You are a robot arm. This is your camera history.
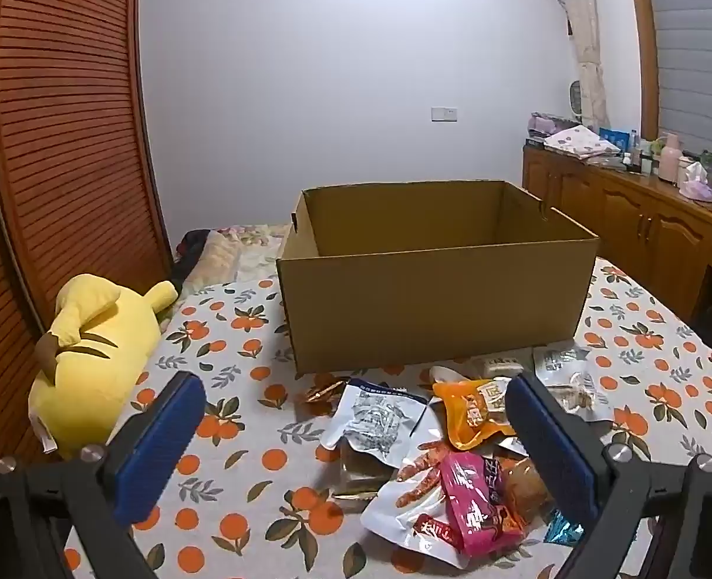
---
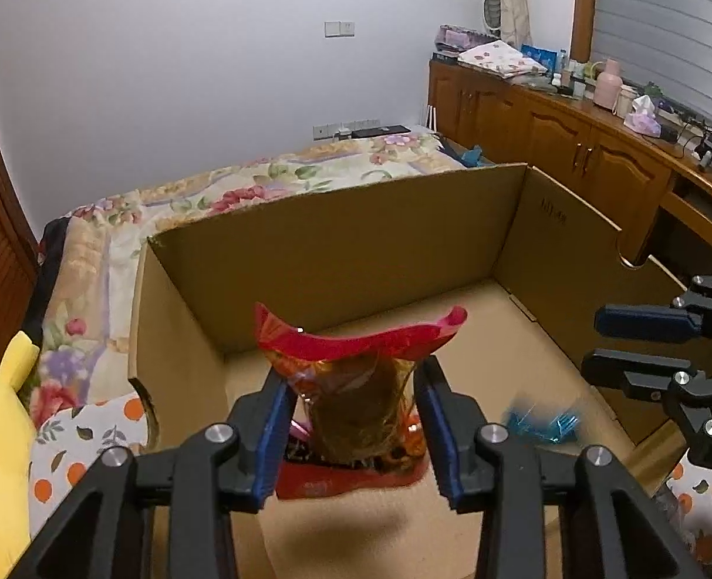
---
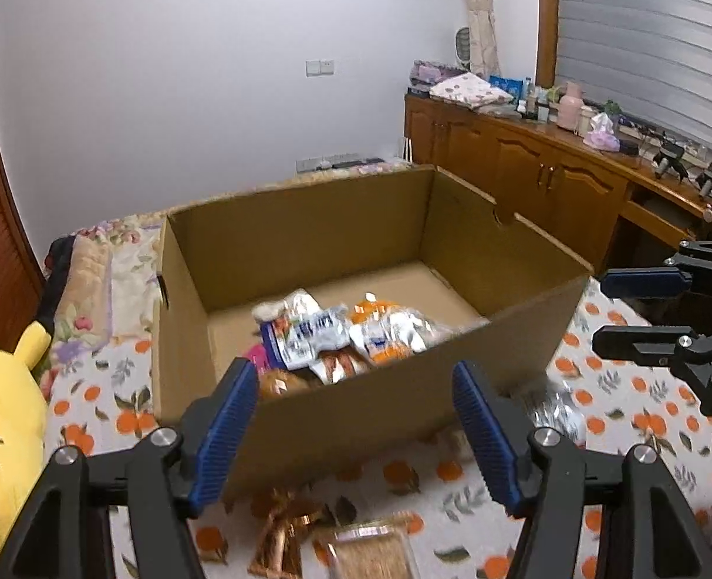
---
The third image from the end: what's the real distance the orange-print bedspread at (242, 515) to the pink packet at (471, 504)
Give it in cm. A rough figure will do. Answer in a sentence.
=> As the crow flies, the orange-print bedspread at (242, 515) to the pink packet at (471, 504) is 15 cm.
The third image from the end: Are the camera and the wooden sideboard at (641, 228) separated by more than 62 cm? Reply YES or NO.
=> YES
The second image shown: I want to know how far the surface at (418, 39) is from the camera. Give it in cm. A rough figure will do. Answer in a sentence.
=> The distance between the lens and the surface at (418, 39) is 169 cm.
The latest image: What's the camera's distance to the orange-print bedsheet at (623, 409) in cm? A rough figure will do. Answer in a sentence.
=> Looking through the camera, the orange-print bedsheet at (623, 409) is about 26 cm away.
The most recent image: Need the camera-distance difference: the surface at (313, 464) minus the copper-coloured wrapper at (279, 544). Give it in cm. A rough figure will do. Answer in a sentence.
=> Relative to the copper-coloured wrapper at (279, 544), the surface at (313, 464) is further back by 4 cm.
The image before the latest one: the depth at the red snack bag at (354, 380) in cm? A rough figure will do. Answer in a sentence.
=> The red snack bag at (354, 380) has a depth from the camera of 10 cm.
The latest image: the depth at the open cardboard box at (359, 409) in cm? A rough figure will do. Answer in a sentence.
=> The open cardboard box at (359, 409) has a depth from the camera of 19 cm.
